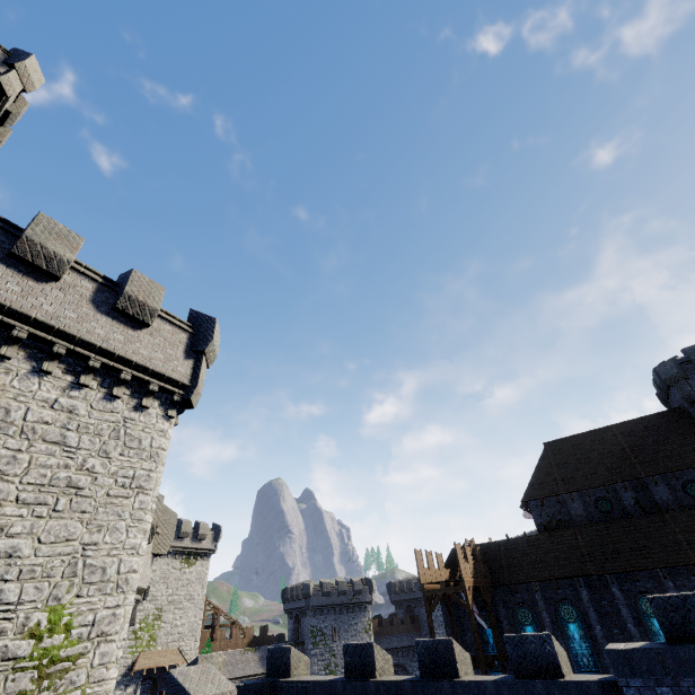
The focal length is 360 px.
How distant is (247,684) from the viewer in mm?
14001

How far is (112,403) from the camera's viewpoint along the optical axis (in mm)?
11669

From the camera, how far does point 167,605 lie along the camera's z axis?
1564 inches

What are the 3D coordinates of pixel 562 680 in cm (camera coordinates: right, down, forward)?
(570, 886, 969)

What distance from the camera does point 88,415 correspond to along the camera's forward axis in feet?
35.9

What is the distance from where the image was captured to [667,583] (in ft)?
77.2

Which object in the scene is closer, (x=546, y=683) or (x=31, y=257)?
(x=546, y=683)

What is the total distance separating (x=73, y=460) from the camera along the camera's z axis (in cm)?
1018

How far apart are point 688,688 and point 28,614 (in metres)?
15.1

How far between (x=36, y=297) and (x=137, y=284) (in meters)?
3.03

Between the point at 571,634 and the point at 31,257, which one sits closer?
the point at 31,257

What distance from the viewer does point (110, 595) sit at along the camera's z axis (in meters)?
9.67

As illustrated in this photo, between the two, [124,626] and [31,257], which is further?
[31,257]

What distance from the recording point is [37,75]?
66.3ft

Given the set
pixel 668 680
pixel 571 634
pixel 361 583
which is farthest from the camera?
pixel 361 583

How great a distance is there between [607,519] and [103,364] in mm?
36267

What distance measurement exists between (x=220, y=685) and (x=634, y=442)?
118ft

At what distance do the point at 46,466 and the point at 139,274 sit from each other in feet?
23.0

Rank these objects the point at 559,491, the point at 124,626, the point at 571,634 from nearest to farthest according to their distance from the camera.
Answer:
1. the point at 124,626
2. the point at 571,634
3. the point at 559,491

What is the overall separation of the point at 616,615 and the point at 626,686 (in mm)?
21668

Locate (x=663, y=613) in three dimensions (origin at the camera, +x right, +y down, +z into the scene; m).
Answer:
(8.16, 6.85, 9.41)

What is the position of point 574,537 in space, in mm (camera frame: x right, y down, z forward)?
(17726, 14839, 28408)

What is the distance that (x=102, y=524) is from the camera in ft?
33.3
